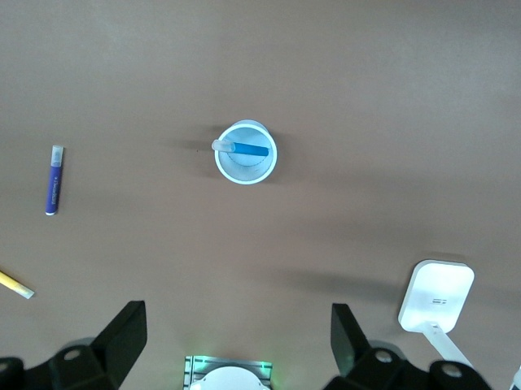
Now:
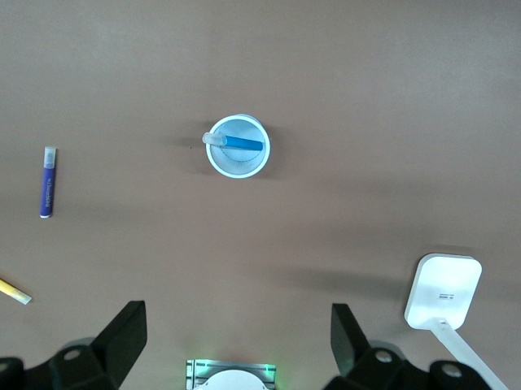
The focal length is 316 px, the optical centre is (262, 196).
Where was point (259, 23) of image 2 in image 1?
[269, 32]
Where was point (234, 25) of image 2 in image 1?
[245, 32]
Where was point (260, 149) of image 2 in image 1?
[266, 154]
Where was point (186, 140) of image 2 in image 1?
[193, 143]
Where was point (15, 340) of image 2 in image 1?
[16, 333]
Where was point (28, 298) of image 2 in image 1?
[31, 293]
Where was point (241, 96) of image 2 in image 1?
[249, 102]
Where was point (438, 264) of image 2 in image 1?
[433, 270]
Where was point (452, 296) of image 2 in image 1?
[444, 301]
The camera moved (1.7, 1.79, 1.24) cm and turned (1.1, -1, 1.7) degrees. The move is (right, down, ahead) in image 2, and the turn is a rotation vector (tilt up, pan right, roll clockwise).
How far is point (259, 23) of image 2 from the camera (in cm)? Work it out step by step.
Match in image 1: (269, 32)
Lens distortion: small
Corrected for the turn = (269, 32) rotated by (-1.1, 1, -1.7) degrees = (270, 39)
Parallax in y = 39 - 23 = 16 px
Pixels from centre = 39 - 196 = -157 px
Depth = (focal length * move down - pixels from centre * move ahead) / parallax = (316 * 1.79 - (-157) * 1.24) / 16 = (565.64 - (-194.68)) / 16 = 760.32 / 16 = 47.5 cm
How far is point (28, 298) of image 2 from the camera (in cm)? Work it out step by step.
Match in image 1: (31, 293)
Lens distortion: small
Corrected for the turn = (31, 293) rotated by (-1.1, 1, -1.7) degrees = (41, 305)
Parallax in x = 41 - 28 = 13 px
Pixels from centre = 41 - 262 = -221 px
Depth = (focal length * move right - pixels from centre * move ahead) / parallax = (316 * 1.7 - (-221) * 1.24) / 13 = (537.2 - (-274.04)) / 13 = 811.24 / 13 = 62.4 cm
